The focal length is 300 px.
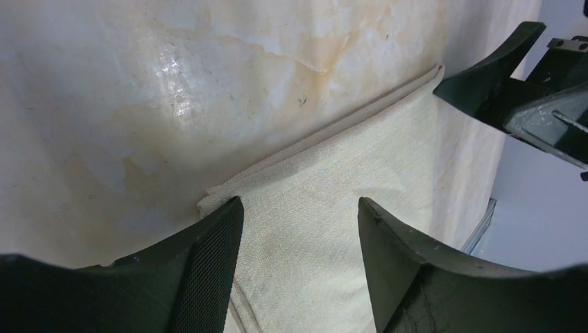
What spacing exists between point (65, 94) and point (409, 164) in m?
0.271

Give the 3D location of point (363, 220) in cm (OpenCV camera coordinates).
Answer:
(2.9, 2.5, 13.6)

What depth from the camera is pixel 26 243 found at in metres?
0.095

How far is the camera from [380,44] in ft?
0.657

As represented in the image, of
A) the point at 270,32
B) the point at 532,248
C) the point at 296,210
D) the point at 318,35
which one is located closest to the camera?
the point at 270,32

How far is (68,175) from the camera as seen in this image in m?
0.098

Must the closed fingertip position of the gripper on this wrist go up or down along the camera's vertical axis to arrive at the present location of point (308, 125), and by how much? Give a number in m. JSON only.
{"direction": "up", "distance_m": 0.043}

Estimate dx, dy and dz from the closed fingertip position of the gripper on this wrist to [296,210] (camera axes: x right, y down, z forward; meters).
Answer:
(-0.002, 0.008, 0.040)

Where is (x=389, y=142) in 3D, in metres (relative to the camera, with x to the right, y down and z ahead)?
(0.075, -0.020, 0.250)

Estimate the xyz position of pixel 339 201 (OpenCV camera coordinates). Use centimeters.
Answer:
(3.0, 2.6, 22.2)

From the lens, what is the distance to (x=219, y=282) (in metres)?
0.109

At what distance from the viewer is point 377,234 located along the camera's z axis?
112 mm

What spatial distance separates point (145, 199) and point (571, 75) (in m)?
0.335

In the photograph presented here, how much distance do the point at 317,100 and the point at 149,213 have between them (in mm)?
105

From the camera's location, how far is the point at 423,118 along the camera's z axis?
284 mm

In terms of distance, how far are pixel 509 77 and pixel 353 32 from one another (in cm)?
21.4

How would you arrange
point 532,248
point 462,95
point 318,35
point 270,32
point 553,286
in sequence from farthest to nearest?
point 532,248 > point 462,95 > point 318,35 > point 270,32 > point 553,286

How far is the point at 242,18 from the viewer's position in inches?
4.94

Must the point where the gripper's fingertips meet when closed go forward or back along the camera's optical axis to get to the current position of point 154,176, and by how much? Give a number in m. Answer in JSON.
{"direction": "back", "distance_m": 0.030}

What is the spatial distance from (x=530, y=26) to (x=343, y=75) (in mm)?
234

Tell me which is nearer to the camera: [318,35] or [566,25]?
[318,35]

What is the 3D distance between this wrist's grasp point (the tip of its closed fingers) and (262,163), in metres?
0.030

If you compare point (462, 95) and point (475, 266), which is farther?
point (462, 95)

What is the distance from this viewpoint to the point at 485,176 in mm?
566

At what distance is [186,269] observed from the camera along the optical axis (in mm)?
78

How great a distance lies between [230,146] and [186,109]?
0.028 m
